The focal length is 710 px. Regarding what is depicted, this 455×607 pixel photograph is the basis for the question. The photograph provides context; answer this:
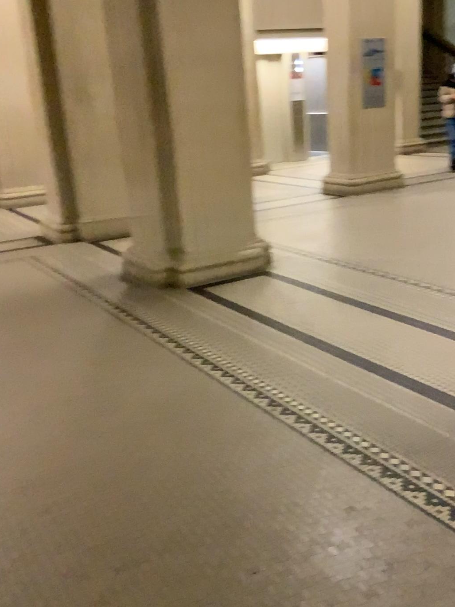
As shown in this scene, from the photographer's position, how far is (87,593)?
90.5 inches

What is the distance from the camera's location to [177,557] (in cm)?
244

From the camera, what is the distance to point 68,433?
3434 mm

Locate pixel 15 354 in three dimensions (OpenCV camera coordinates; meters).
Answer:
(-1.34, 0.32, 4.57)

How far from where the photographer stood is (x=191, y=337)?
4637 millimetres

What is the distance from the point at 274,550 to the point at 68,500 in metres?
0.90

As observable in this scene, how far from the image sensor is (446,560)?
2.29m

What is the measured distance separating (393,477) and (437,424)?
20.4 inches

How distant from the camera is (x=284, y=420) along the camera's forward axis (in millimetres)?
3385

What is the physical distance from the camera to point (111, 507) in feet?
9.11

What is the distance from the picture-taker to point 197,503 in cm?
275

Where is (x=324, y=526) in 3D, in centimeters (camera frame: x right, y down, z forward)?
(35, 80, 253)

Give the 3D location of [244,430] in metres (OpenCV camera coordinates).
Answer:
(0.08, 0.60, 3.32)

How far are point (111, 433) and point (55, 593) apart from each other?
113 cm

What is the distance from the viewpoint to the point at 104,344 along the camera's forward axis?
4637mm
